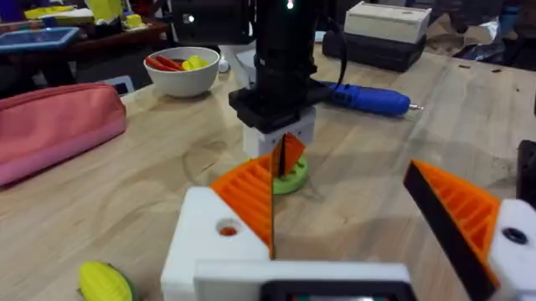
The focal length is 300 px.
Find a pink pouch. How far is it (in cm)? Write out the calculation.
Location: (59, 120)
Edge pixels: (48, 88), (65, 158)
Size in the image = √((65 − 48)² + (158 − 88)²) = 72 px
True size ≈ 11.1 cm
Distance = focal length × true size ÷ size in the image = 300 × 11.1 ÷ 72 = 46.2 cm
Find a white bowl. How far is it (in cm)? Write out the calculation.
Location: (182, 84)
Edge pixels: (148, 71), (217, 71)
Size in the image = 217 − 148 = 69 px
True size ≈ 13.3 cm
Distance = focal length × true size ÷ size in the image = 300 × 13.3 ÷ 69 = 57.8 cm
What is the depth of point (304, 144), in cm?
39.0
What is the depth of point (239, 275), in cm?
9.9
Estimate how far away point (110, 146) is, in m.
0.506
